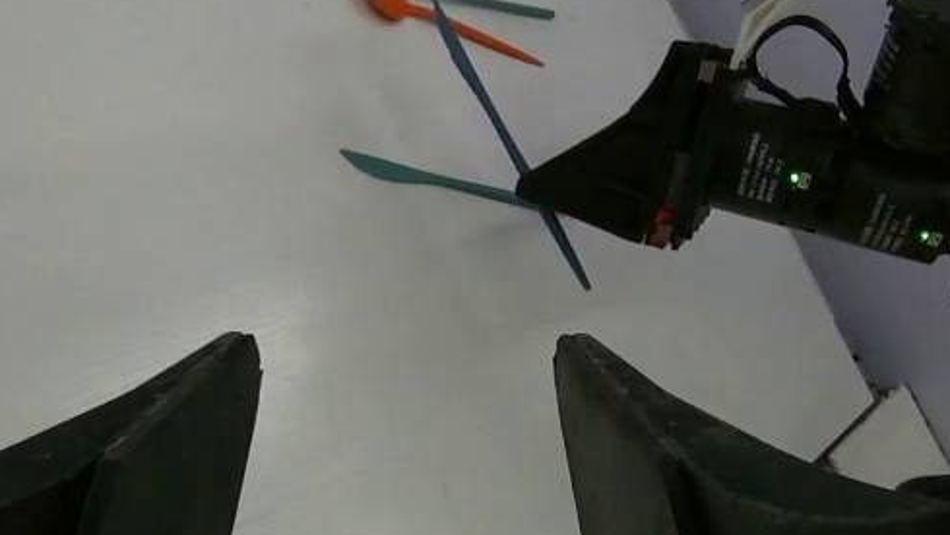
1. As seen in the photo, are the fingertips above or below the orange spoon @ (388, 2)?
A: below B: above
A
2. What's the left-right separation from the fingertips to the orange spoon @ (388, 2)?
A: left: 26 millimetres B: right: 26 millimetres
A
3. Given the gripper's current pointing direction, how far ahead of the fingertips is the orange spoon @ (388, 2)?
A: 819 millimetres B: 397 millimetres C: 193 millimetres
B
